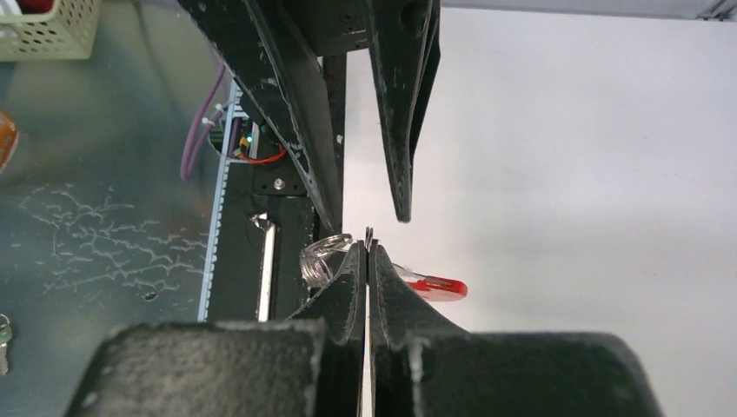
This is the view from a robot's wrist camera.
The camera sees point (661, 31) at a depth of 0.637 m.
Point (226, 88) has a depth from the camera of 0.539 m.
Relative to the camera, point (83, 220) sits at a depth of 0.459 m.
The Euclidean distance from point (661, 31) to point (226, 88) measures 0.727 m.
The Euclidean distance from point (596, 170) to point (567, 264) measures 0.153 m.
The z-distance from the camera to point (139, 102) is 0.523 m.
